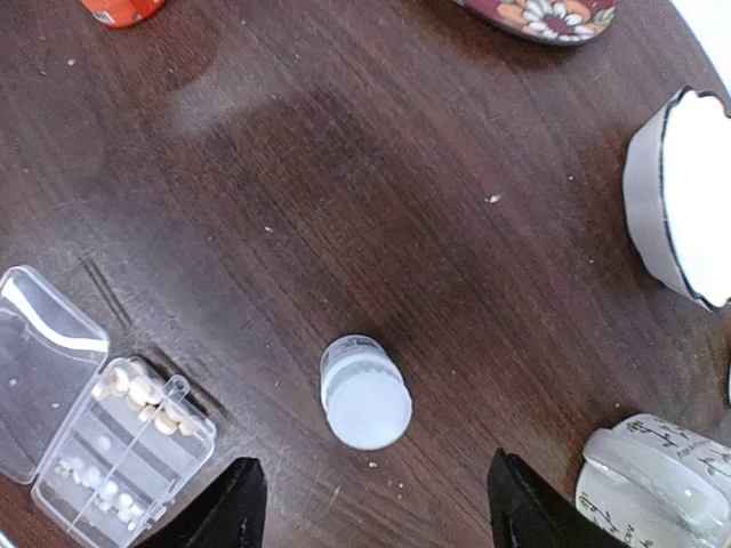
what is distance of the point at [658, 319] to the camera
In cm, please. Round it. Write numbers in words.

Twenty-one centimetres.

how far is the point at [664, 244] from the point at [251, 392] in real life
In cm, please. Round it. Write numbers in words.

Twenty-three centimetres.

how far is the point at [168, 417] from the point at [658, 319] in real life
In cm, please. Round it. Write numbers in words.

Thirty centimetres.

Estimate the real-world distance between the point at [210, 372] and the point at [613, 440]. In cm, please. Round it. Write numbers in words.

Twenty centimetres.

